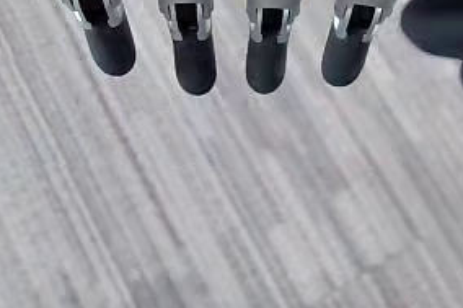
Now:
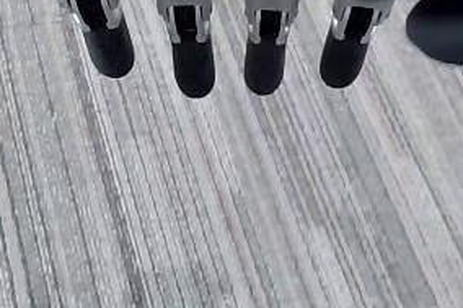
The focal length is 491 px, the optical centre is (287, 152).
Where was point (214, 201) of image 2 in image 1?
[198, 147]
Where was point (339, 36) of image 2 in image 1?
on the gripper
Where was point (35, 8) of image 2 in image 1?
[49, 35]
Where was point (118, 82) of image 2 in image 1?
[118, 78]
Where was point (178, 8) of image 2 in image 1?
on the gripper
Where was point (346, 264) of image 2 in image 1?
[289, 174]
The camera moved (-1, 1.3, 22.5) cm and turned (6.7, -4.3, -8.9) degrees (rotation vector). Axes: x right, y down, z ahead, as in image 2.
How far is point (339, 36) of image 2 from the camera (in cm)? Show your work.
In image 1: it moves with the camera, so can't triangulate
Estimated depth ≈ 15.3 cm
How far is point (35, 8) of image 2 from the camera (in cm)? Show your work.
In image 1: (49, 35)
Lens distortion: small
Without the rotation = (49, 35) rotated by (-6.7, 4.3, 8.9) degrees = (113, 66)
Disparity in x = 113 - 35 = 78 px
Pixels from centre = 113 - 287 = -174 px
Depth = (focal length · move right - pixels from centre · move ahead) / disparity = (491 · (-1) - (-174) · 22.5) / 78 = (-491 - (-3915)) / 78 = 3424 / 78 = 43.9 cm
